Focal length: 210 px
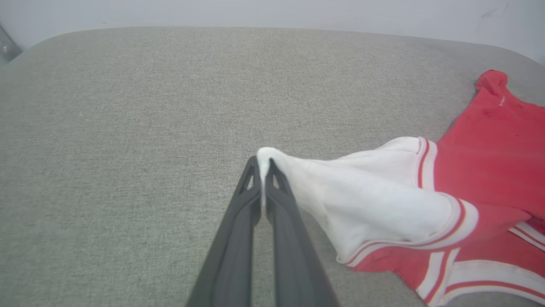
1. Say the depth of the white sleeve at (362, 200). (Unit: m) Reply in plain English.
0.10 metres.
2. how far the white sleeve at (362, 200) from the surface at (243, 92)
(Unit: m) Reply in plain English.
Somewhere around 0.19 metres.
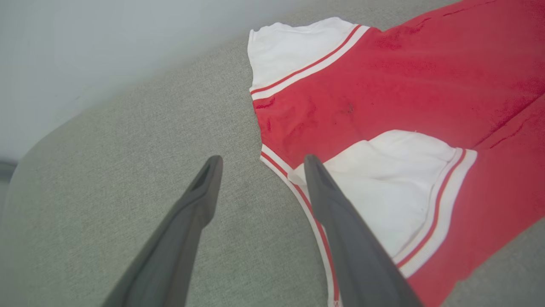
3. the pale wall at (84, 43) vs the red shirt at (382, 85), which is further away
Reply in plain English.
The pale wall, it's more distant.
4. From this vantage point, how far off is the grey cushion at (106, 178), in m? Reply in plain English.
About 0.25 metres from the camera.
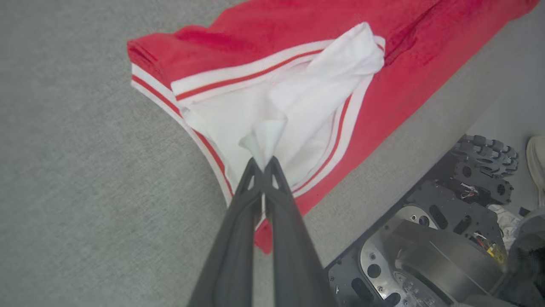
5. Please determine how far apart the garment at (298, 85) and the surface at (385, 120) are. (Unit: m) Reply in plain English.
About 0.09 metres, straight-line.
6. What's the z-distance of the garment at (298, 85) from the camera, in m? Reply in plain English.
0.17 metres.
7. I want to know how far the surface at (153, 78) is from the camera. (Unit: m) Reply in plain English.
It's 0.16 metres away.
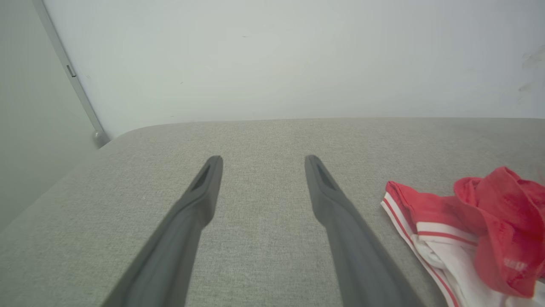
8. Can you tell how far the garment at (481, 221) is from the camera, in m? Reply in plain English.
It's about 0.16 metres away.
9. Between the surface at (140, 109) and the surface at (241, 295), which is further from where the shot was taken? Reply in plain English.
The more distant is the surface at (140, 109).
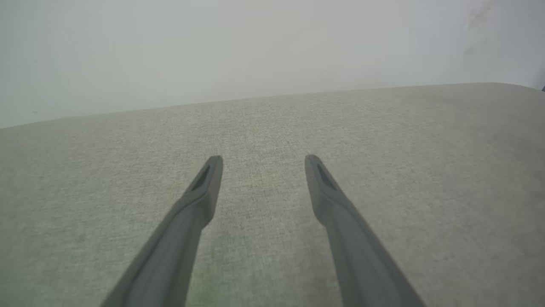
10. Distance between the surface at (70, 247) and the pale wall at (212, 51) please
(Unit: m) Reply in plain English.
They're about 0.42 metres apart.
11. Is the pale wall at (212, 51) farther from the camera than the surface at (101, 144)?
Yes.
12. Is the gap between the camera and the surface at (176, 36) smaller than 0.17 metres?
No.
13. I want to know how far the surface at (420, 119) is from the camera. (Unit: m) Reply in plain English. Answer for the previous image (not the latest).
0.45 metres from the camera.
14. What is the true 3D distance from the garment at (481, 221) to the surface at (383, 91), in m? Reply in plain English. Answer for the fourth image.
Roughly 0.55 metres.
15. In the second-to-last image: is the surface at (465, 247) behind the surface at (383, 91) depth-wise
No.
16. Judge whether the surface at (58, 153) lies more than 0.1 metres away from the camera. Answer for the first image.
Yes.
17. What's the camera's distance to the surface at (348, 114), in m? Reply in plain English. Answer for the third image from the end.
Roughly 0.18 metres.
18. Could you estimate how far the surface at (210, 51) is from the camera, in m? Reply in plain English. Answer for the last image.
0.44 metres or so.
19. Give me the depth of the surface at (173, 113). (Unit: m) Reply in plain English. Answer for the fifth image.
That's 0.28 metres.
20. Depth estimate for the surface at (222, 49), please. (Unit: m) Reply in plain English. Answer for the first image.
It's about 0.32 metres away.
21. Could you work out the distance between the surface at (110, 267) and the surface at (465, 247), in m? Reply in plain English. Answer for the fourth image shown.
The distance is about 0.33 metres.
